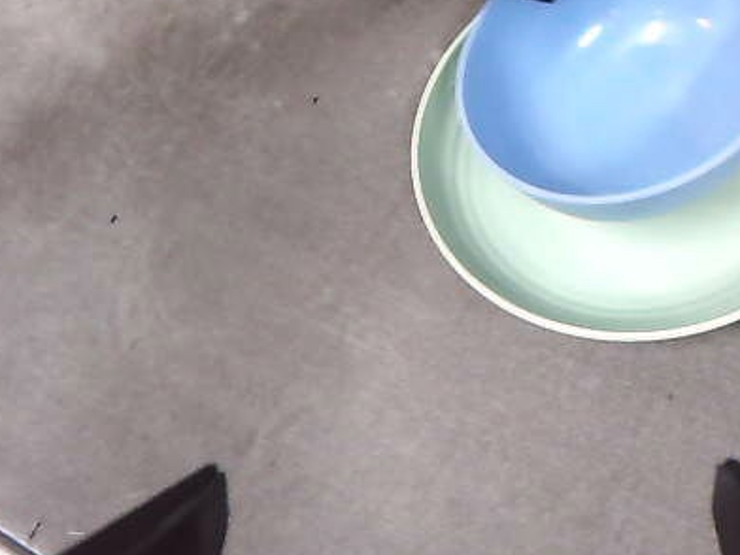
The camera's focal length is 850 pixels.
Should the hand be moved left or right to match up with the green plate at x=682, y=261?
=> right
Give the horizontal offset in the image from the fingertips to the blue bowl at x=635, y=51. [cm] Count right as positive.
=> 7.6
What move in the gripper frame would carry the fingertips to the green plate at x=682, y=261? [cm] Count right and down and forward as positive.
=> [9.0, 4.9, 23.6]
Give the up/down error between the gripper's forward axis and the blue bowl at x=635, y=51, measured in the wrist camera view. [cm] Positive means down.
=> -3.1
